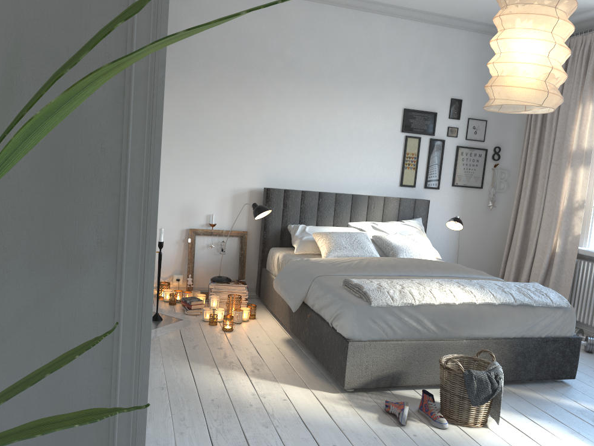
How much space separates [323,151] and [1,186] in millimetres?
4232

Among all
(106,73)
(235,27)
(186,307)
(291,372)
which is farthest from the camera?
(235,27)

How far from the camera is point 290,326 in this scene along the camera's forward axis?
3.95 m

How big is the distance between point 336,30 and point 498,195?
2.44 meters

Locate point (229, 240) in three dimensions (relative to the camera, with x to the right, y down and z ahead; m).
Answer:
(-0.62, 0.16, 4.92)

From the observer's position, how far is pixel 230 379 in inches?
121

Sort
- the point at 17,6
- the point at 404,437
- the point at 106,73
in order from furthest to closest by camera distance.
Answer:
the point at 404,437 → the point at 17,6 → the point at 106,73

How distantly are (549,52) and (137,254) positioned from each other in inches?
77.5

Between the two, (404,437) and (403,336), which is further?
(403,336)

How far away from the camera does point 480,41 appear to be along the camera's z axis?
5434 mm

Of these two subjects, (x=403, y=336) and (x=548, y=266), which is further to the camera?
(x=548, y=266)

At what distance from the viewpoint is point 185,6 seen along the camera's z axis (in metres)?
4.56

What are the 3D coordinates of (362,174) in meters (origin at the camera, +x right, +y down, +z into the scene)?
(0.64, -0.47, 5.23)

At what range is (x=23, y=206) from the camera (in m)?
0.98

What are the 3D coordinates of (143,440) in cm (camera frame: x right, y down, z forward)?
(-32, 45, 110)

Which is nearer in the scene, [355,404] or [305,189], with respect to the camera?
[355,404]

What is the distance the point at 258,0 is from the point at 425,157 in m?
2.20

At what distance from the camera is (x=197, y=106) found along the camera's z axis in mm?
4688

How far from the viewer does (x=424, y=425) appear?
106 inches

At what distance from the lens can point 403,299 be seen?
3044 millimetres

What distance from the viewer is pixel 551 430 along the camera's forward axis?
9.12ft

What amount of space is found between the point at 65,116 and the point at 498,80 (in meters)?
2.11

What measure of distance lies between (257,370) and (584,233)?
135 inches
